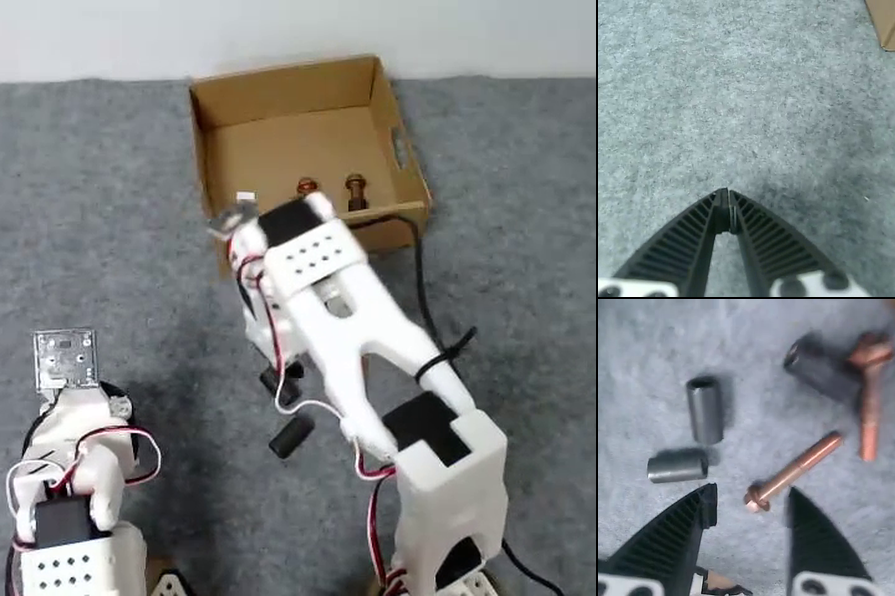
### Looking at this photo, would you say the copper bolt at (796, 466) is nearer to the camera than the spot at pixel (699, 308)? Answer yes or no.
no

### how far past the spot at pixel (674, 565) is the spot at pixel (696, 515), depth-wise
2.5 cm

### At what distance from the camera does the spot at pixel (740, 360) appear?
14.4 cm

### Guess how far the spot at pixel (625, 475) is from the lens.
18.9 cm

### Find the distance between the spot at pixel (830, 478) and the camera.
18.9 cm

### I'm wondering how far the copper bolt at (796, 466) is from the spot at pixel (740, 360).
7.3 cm

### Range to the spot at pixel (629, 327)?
13.5 cm

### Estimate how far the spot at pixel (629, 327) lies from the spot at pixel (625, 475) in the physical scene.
9.8 cm

